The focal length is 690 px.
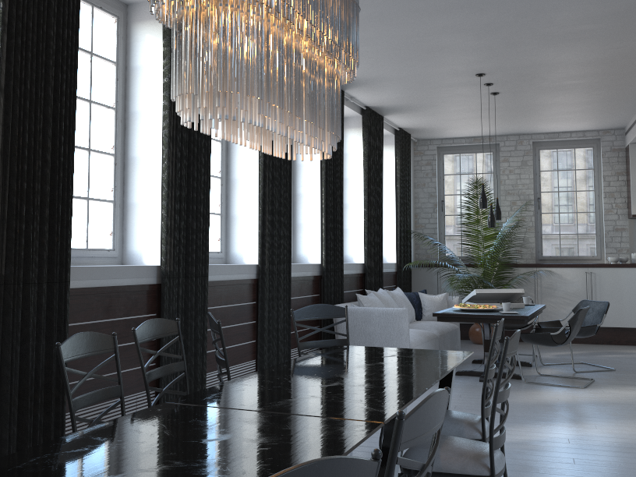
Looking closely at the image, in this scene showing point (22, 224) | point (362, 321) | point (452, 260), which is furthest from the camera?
point (452, 260)

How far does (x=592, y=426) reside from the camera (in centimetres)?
533

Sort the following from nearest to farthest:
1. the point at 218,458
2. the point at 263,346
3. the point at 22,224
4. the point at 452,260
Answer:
the point at 218,458 → the point at 22,224 → the point at 263,346 → the point at 452,260

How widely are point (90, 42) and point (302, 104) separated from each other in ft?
9.47

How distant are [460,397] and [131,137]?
373 centimetres

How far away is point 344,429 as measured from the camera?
2.29m

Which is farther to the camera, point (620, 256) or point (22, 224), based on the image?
point (620, 256)

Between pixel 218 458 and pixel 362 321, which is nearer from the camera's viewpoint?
pixel 218 458

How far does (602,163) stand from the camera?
11.0m

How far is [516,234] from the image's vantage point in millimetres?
11325

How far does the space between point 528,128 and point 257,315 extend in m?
6.43

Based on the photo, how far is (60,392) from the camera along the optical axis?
3923 mm

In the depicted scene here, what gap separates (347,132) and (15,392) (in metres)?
6.51

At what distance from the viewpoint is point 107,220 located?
498 centimetres

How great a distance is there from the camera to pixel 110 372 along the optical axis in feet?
14.6

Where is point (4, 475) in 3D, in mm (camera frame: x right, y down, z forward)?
(-807, 608, 1783)

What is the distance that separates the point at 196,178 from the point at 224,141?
4.29 ft

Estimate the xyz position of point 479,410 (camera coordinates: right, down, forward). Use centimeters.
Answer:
(135, 143, 588)

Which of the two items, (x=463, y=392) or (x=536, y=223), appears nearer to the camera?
(x=463, y=392)

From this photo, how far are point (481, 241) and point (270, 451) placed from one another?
8.96 metres

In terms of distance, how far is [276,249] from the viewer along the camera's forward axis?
6589 millimetres

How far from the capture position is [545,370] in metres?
8.01

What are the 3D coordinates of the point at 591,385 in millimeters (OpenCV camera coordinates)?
(2737, 1464, 7072)
